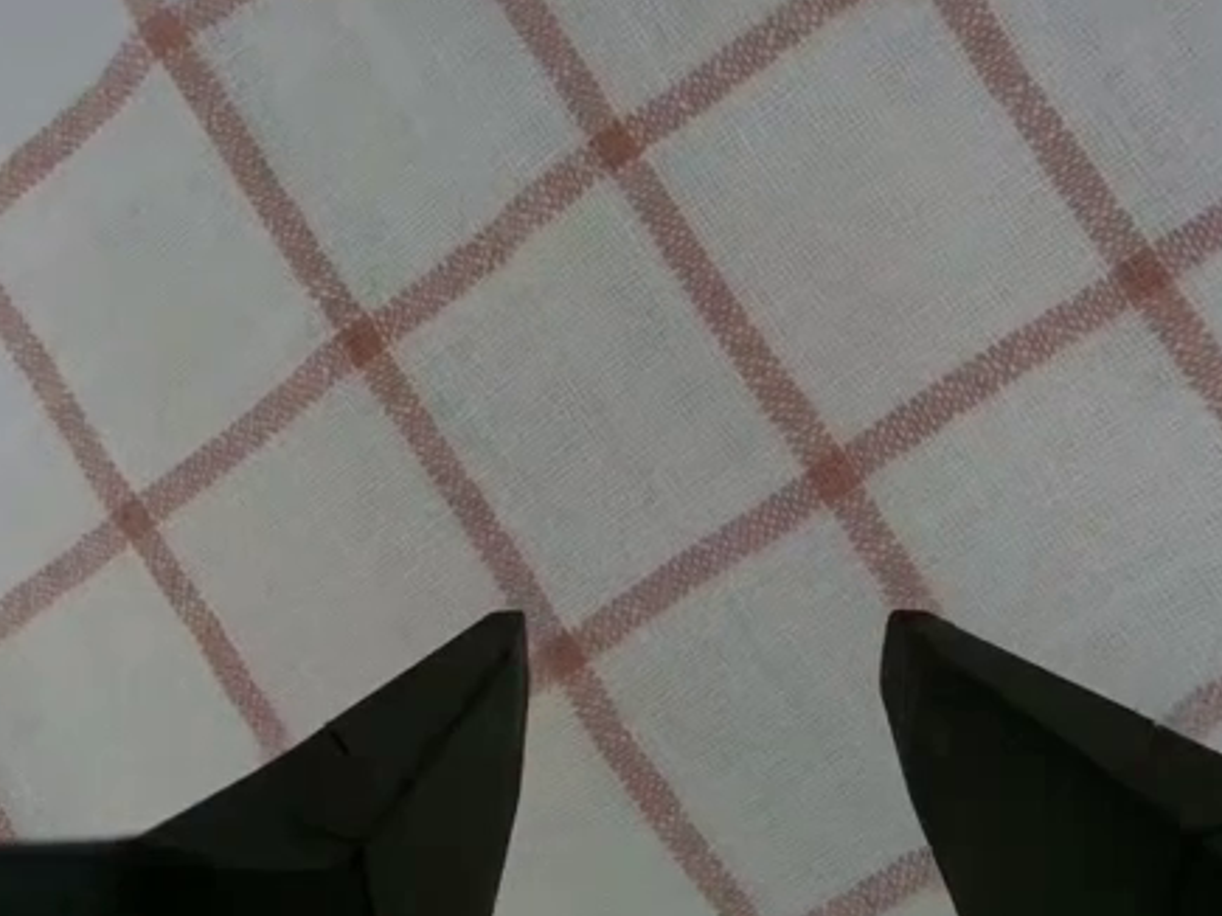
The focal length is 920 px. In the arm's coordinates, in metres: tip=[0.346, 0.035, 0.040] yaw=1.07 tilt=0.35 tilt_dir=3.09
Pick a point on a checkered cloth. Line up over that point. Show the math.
Checkered cloth: pixel (692, 318)
Going straight down, the gripper lands at: (743, 600)
Error right in the picture ≈ -0.009 m
Error up in the picture ≈ 0.046 m
Picture right, in the arm's axes = (cos(yaw), sin(yaw)) = (cos(1.07), sin(1.07)) = (0.480, 0.877)
Picture up, in the arm's axes = (-sin(yaw), cos(yaw)) = (-0.877, 0.480)
Move = error right × picture right + error up × picture up = -0.009 × (0.480, 0.877) + 0.046 × (-0.877, 0.480) = (-0.045, 0.014) m
Goal = tip + move = (0.346, 0.035) + (-0.045, 0.014) = (0.301, 0.049) m
Distance to move = √((-0.045)² + 0.014²) = 0.047 m
Already lined up (within 0.02 m)? 0.047 ≥ 0.02, so no
